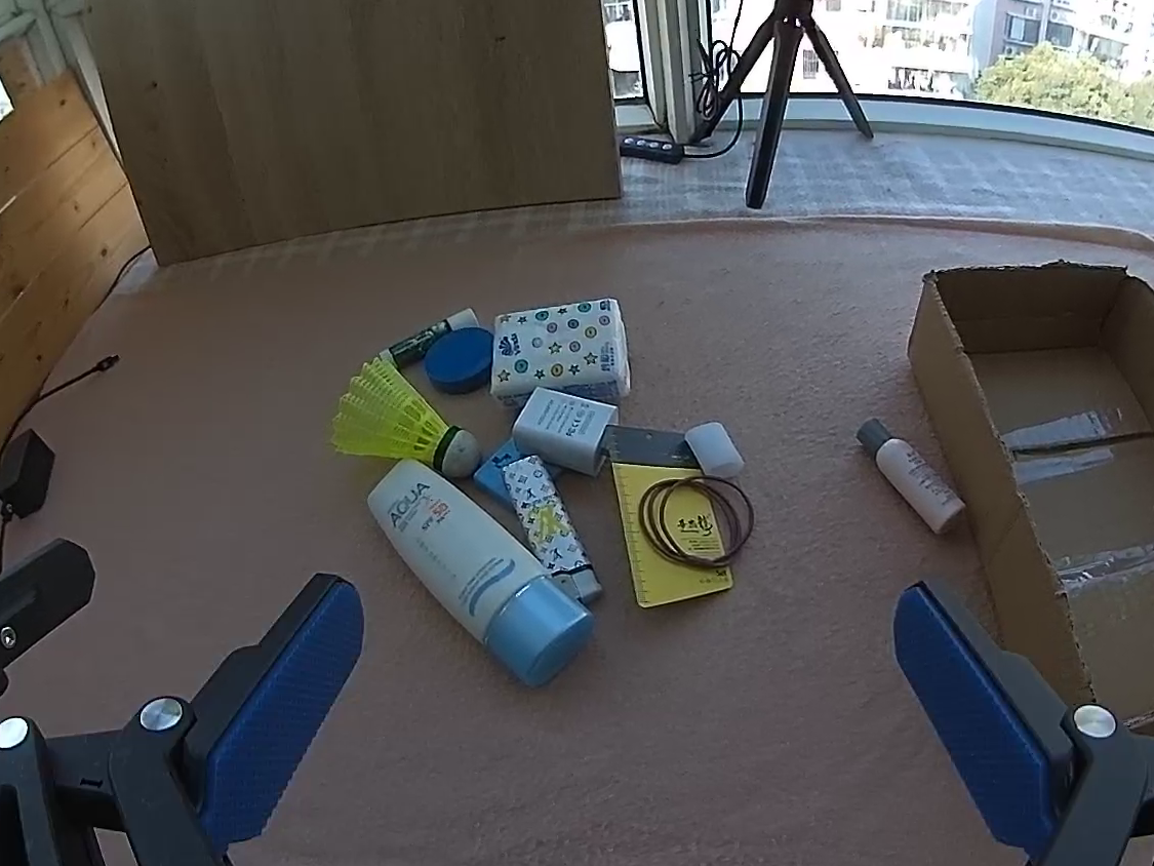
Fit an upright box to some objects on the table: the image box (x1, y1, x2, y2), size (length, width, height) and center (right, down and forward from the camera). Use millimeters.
- blue round lid: [484, 576, 594, 686]; [40, 32, 30]; [-16, 90, 269] mm
- small white bottle: [858, 419, 965, 535]; [73, 18, 20]; [166, 25, 290] mm
- yellow shuttlecock: [331, 357, 481, 478]; [75, 49, 55]; [-90, -4, 346] mm

